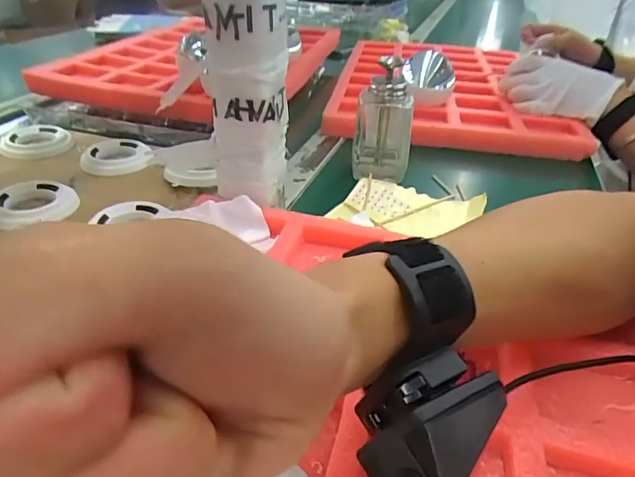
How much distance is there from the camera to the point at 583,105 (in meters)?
0.609

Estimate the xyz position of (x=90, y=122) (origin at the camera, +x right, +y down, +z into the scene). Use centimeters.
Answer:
(-27.3, -13.9, 56.2)

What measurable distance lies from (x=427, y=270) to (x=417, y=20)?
2.275 m

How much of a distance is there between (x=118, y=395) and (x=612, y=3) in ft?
9.032

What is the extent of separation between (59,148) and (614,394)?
21.54 inches

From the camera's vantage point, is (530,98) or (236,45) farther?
(530,98)

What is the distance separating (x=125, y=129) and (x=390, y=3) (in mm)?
1160

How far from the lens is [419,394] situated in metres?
0.165

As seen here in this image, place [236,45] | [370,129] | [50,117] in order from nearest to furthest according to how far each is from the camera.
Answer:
[236,45] → [370,129] → [50,117]

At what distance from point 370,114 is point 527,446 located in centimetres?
35.2

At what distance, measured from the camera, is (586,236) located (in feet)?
0.776

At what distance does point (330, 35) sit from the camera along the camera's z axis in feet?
3.086

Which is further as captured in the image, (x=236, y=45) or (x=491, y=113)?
(x=491, y=113)

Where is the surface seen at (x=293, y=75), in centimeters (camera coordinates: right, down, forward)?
(-4.2, -28.2, 80.8)

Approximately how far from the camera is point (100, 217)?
0.389 m

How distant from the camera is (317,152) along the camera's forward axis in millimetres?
563

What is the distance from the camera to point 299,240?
1.167 ft

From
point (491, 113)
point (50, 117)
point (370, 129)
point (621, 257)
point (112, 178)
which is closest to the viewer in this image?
point (621, 257)

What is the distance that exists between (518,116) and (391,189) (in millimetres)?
278

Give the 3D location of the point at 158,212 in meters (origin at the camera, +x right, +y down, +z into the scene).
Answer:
(-0.135, -0.022, 0.398)

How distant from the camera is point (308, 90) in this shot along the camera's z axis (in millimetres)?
803

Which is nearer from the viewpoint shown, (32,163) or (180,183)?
(180,183)

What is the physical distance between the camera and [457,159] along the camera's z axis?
1.878 ft
